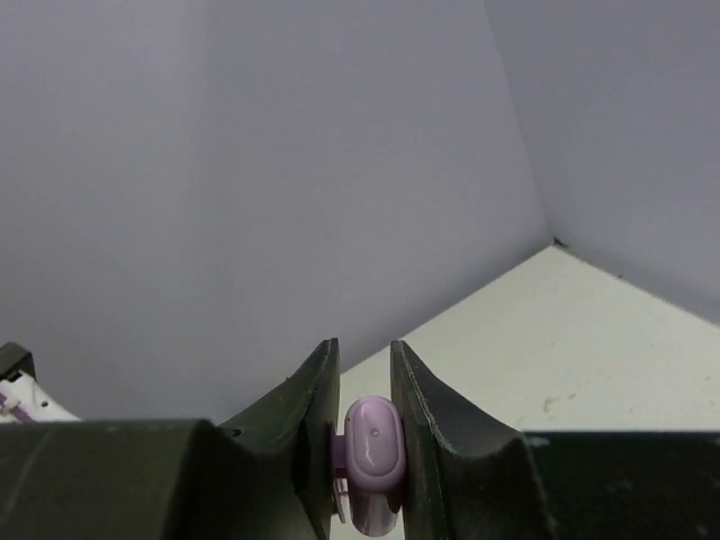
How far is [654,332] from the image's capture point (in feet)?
1.97

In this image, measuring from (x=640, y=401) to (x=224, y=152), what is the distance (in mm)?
662

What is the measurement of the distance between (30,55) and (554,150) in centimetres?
76.4

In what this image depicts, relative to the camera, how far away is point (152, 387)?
31.05 inches

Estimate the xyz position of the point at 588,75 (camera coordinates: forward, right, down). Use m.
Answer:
(0.575, 0.289, -0.264)

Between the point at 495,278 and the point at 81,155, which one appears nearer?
the point at 81,155

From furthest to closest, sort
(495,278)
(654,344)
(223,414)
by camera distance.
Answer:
(495,278), (223,414), (654,344)

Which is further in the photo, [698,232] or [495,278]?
[495,278]

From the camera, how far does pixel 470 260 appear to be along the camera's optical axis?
0.87m

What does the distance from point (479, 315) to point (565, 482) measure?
0.79 metres

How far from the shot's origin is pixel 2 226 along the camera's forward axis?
62.5 centimetres

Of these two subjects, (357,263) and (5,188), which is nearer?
(5,188)

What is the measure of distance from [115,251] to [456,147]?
584 millimetres

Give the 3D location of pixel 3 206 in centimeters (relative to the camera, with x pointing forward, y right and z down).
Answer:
(61.7, -51.5, -10.0)

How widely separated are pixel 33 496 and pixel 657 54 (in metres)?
0.61

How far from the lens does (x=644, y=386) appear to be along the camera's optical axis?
1.789ft

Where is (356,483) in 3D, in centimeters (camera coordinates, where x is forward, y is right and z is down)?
(9.1, -0.3, 4.2)

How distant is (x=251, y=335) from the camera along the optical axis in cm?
80.3

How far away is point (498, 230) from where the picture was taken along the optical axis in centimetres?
86.2

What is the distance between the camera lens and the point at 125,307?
72.0 centimetres

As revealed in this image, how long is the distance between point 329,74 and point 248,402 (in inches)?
23.86

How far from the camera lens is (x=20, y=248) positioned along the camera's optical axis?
2.111ft

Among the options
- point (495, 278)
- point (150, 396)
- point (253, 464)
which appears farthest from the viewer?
point (495, 278)
